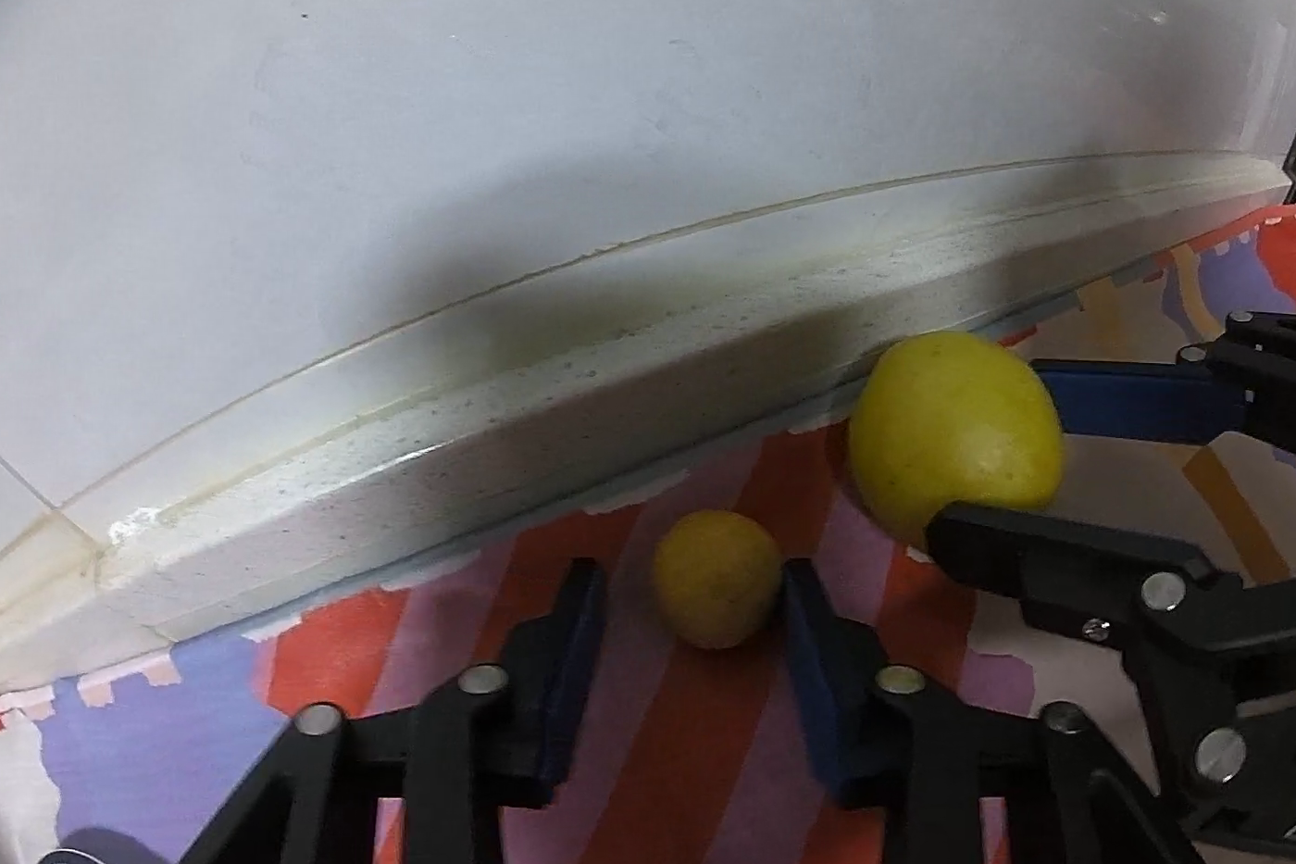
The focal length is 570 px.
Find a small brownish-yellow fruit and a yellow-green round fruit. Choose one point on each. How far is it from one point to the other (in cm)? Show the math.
Small brownish-yellow fruit: at (715, 570), depth: about 10.8 cm
Yellow-green round fruit: at (952, 420), depth: about 10.3 cm
Offset in the image plane: about 5.4 cm
Depth offset = 10.8 - 10.3 = 0.5 cm
Total distance = sqrt(offset in the image plane^2 + depth offset^2) = sqrt(5.4^2 + 0.5^2) = 5.4 cm
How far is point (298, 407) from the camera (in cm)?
9.5
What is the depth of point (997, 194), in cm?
13.3
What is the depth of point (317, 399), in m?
0.096
